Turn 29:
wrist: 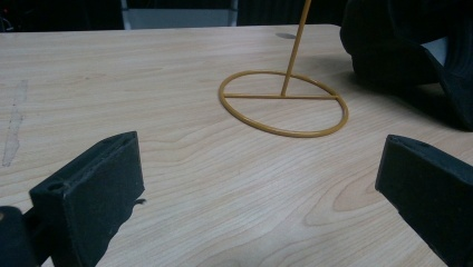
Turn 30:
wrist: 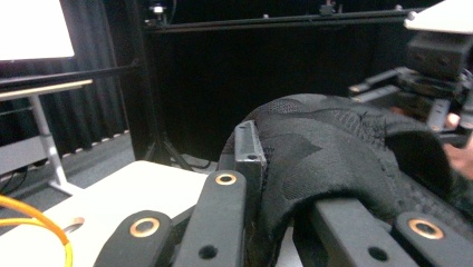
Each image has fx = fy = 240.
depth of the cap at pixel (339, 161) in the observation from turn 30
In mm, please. 74
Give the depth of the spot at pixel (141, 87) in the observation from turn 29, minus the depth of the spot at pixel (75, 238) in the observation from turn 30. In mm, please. -117
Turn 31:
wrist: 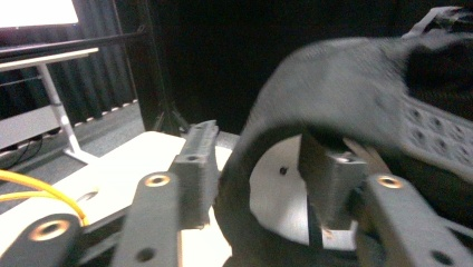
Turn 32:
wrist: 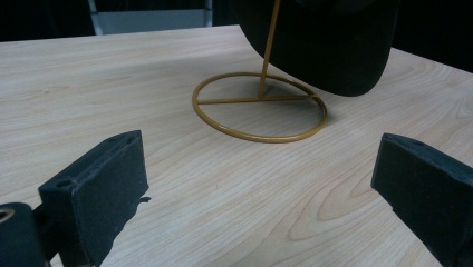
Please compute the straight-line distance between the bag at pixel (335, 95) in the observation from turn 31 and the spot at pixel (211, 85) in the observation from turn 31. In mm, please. 1475
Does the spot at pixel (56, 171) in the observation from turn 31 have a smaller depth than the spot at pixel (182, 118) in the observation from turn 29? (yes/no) no
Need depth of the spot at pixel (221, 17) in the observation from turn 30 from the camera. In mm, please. 1371
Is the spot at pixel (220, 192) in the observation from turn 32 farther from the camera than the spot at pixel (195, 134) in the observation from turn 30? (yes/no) no
